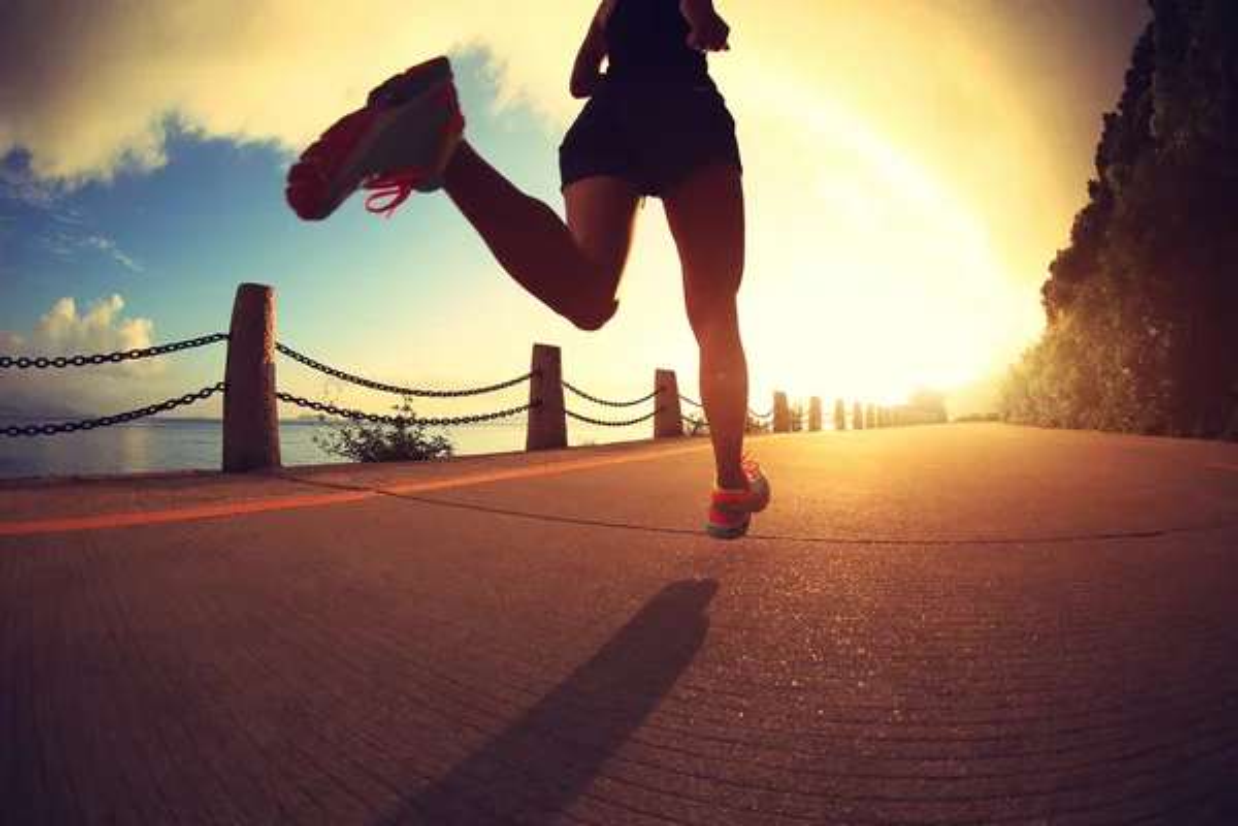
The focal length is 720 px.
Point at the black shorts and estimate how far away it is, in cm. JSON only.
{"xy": [648, 137], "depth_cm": 122.1}
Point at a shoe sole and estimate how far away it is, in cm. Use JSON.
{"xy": [357, 143], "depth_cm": 95.7}
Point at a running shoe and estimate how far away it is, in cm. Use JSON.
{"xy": [382, 145], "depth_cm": 96.3}
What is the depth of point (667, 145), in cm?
121.9
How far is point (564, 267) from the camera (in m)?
1.107
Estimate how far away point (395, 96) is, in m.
0.978
